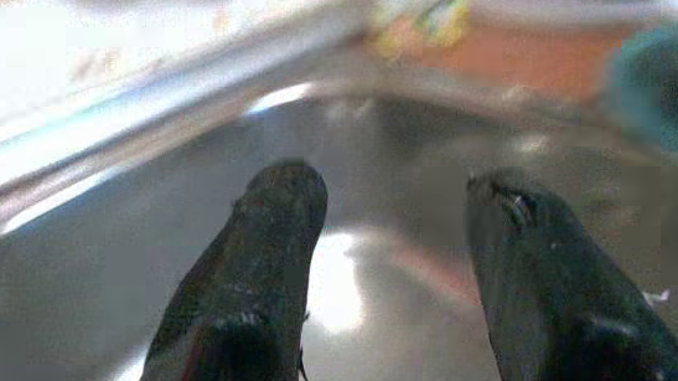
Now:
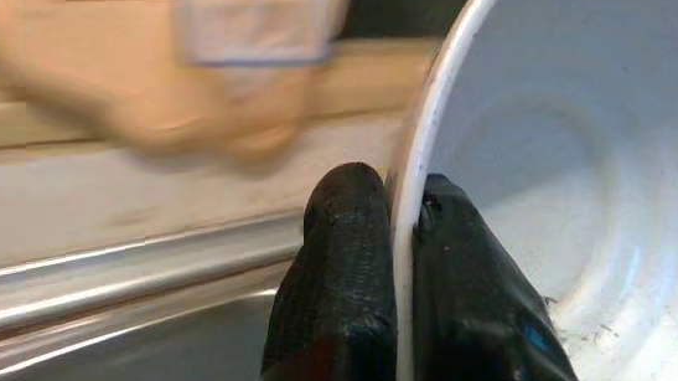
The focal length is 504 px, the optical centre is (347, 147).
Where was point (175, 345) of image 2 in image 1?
[178, 172]
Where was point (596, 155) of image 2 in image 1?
out of view
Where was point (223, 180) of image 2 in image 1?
[181, 5]
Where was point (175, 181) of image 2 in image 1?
[128, 15]
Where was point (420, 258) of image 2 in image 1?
on the gripper
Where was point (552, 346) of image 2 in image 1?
on the gripper
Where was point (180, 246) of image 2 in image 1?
[155, 83]
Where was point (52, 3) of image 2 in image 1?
out of view
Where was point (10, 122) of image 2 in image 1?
out of view
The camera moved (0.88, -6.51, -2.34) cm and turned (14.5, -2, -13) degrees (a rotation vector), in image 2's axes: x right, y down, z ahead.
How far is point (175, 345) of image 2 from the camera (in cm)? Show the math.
Match in image 1: (178, 172)
Lens distortion: small
Without the rotation = (178, 172) rotated by (-14.5, 2, 13) degrees = (176, 263)
Shift in y = 263 - 345 = -82 px
Pixels from centre = 263 - 147 = 116 px
Depth = (focal length * move down - pixels from centre * move ahead) / shift = (504 * (-6.51) - 116 * (-2.34)) / (-82) = (-3281.04 - (-271.44)) / (-82) = -3009.6 / (-82) = 36.7 cm
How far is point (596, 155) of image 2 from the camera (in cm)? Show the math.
Match in image 1: out of view, so can't triangulate
Estimated depth: about 14.8 cm
